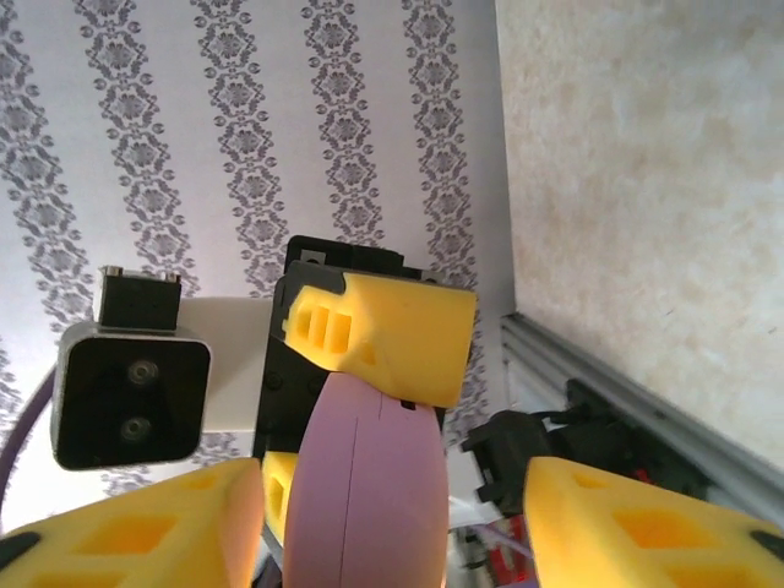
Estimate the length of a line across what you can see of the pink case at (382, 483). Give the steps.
Physical size ≈ 2.6 cm
Edges: (293, 479), (447, 486)
Apparent size = √((447 − 293)² + (486 − 479)²) = 154 px
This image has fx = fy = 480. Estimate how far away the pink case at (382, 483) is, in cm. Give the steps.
Depth = focal length × physical size / apparent size = 480 × 2.6 / 154 = 8.1 cm
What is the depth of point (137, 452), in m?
0.15
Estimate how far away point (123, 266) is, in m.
0.65
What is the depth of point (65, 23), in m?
0.58
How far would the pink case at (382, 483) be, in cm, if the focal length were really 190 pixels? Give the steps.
Depth = focal length × physical size / apparent size = 190 × 2.6 / 154 = 3.2 cm
